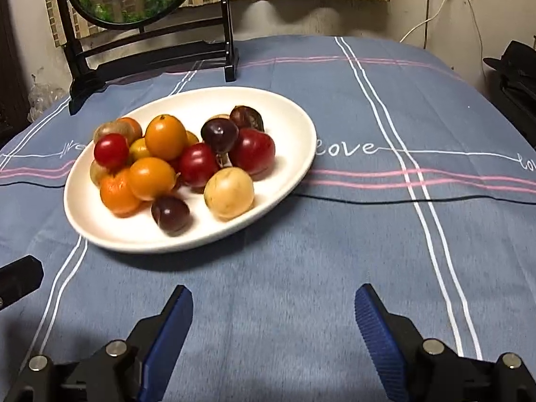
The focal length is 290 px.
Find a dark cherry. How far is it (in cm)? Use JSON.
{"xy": [220, 131], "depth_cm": 22.0}
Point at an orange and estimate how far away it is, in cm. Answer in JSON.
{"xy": [164, 135], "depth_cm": 22.1}
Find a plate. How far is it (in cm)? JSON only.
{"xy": [288, 124], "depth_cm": 29.5}
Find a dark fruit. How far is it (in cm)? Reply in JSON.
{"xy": [170, 212], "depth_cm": 20.6}
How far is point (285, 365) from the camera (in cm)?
15.2
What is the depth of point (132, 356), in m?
0.071
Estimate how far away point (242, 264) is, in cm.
20.4
